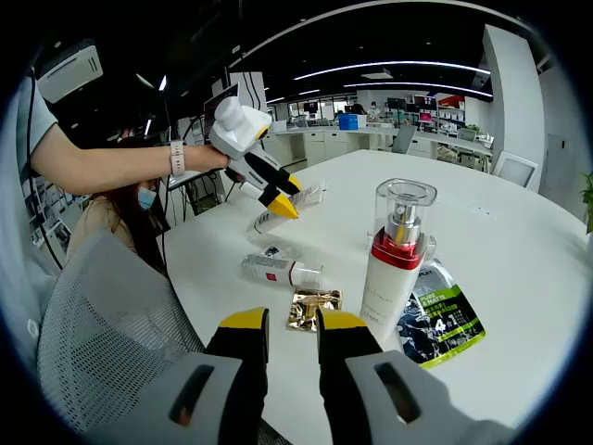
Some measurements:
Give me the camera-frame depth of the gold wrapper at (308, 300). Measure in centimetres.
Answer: Approximately 24.0 centimetres.
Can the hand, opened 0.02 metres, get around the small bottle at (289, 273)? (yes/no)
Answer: No.
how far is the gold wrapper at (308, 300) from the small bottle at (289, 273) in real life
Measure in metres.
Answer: Approximately 0.045 metres.
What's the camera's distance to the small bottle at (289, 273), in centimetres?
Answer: Approximately 25.9 centimetres.
